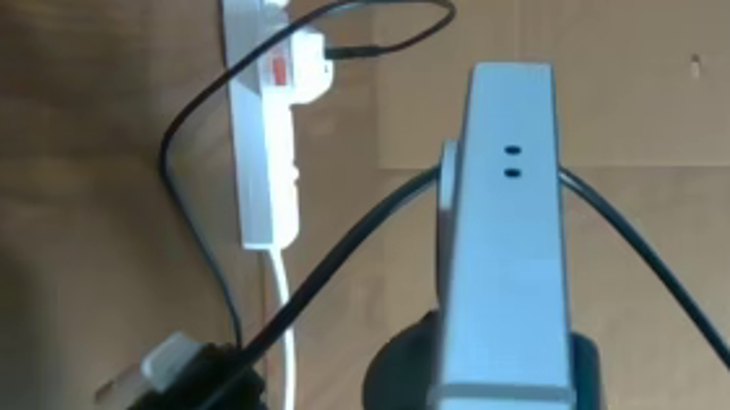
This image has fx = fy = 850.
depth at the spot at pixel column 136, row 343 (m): 0.453
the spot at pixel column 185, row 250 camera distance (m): 0.514
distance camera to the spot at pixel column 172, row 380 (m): 0.283
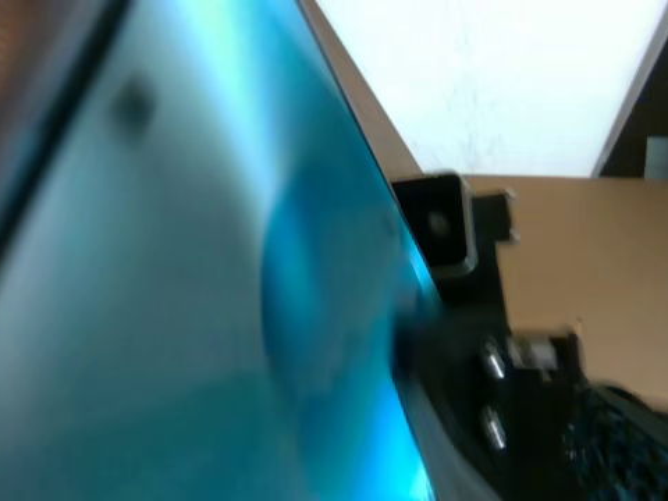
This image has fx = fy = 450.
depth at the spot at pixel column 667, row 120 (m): 0.756
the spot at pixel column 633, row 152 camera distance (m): 0.849
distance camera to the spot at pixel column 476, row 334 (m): 0.132
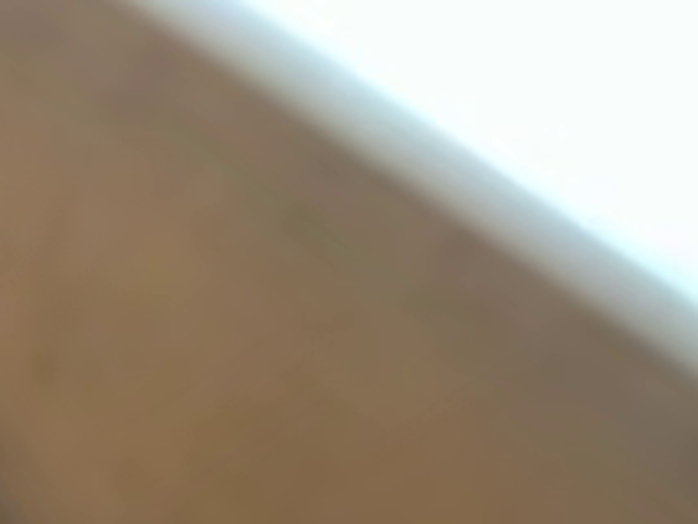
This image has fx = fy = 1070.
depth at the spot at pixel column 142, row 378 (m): 0.449
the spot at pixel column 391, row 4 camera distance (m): 0.624
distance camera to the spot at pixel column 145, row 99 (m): 0.567
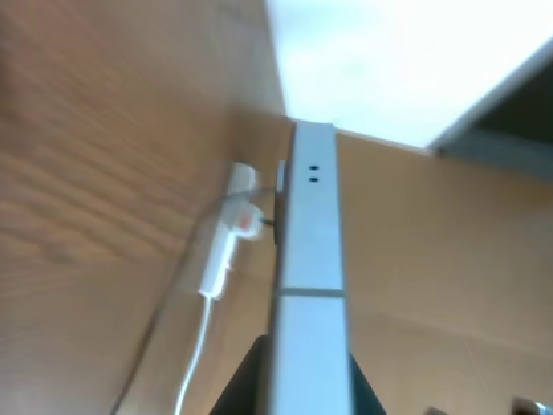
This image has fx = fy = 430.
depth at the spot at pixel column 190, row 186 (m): 0.477
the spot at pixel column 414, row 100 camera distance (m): 0.799
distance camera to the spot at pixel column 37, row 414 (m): 0.288
